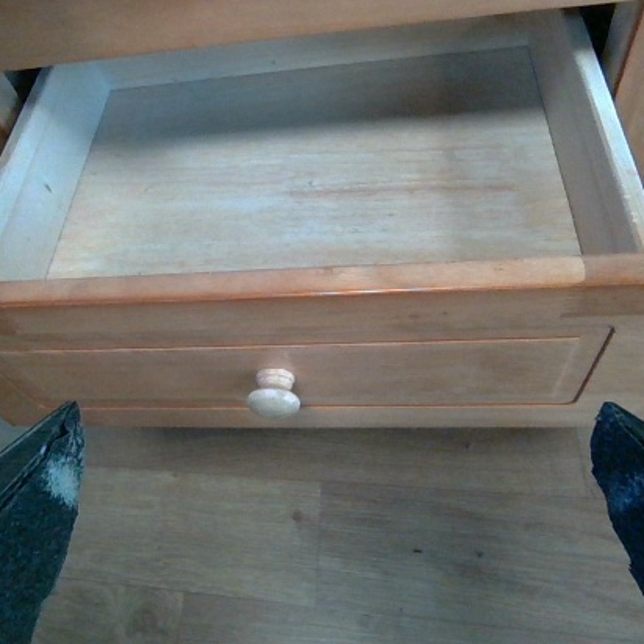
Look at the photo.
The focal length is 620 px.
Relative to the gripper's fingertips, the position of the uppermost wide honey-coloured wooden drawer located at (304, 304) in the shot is higher.
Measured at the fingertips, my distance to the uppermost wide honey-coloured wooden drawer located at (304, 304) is 14.1 cm.
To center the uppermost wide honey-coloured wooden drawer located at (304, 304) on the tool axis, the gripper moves 0.3 cm to the right and 6.0 cm down.
